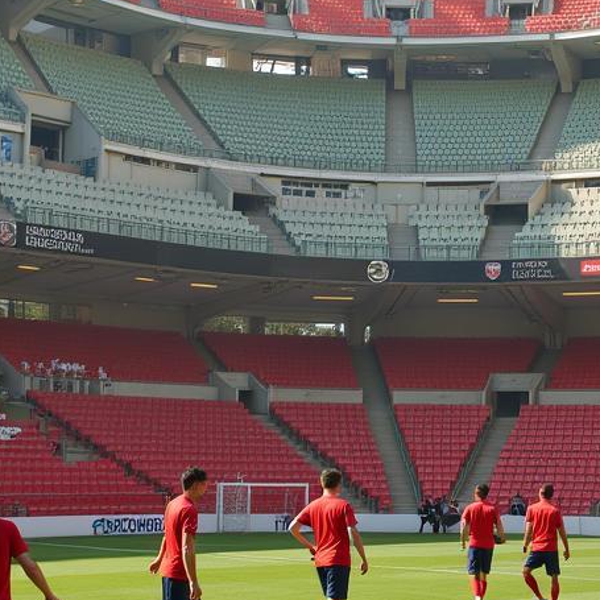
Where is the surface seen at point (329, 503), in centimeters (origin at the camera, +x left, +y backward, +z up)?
(-33, -1376, -229)

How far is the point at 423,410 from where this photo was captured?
5017 centimetres

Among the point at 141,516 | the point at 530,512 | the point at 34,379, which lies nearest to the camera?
the point at 530,512

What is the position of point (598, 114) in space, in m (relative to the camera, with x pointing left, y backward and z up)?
(-13.75, -55.90, 8.60)

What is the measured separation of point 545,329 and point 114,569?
31544 millimetres

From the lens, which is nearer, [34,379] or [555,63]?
[34,379]

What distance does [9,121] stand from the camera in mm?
50027

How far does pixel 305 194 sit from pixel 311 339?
6.57 metres

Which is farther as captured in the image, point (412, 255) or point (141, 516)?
point (412, 255)

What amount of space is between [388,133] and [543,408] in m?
16.3

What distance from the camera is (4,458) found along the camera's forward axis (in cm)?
4057

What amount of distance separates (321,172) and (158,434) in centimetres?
1607

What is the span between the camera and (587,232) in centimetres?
4996

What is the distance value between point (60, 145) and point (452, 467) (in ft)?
69.9

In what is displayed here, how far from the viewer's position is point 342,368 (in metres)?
52.9

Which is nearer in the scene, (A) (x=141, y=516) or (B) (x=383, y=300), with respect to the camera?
(A) (x=141, y=516)

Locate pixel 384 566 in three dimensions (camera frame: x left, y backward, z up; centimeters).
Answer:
(-190, -2738, -601)

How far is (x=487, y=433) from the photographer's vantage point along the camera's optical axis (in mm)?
49395

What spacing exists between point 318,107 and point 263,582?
3834 cm

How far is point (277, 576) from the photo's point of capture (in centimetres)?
2457

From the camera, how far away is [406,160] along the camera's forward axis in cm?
5675

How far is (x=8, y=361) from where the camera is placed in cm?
4641

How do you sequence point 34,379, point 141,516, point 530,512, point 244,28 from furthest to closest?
point 244,28
point 34,379
point 141,516
point 530,512
